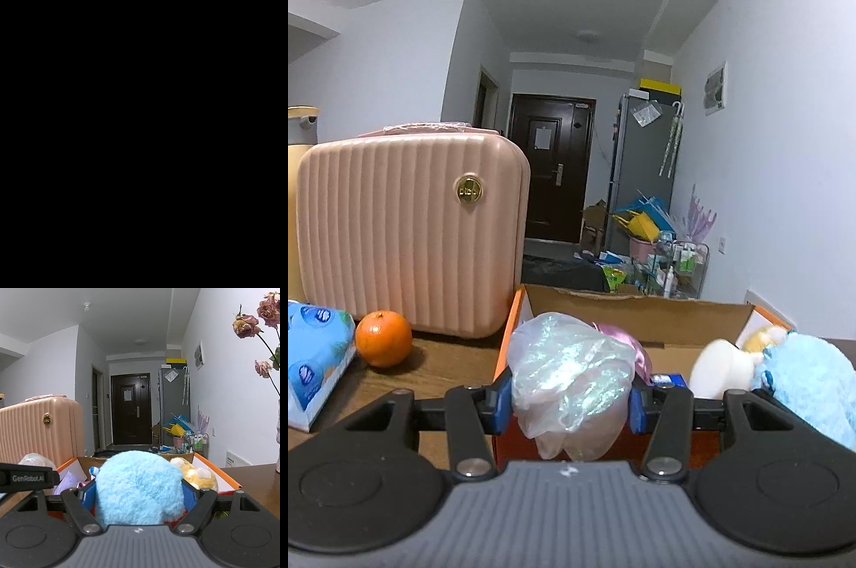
Q1. Along the viewing direction, how far away is the yellow plush seen at column 199, row 477 (cm)?
A1. 21

Q2. Using depth, how far is the yellow plush seen at column 199, row 477 from the fluffy blue plush seen at column 139, row 486 (cm)?
A2. 14

Q3. Estimate the camera's range to the fluffy blue plush seen at column 139, row 486. Use cm.
A3. 11

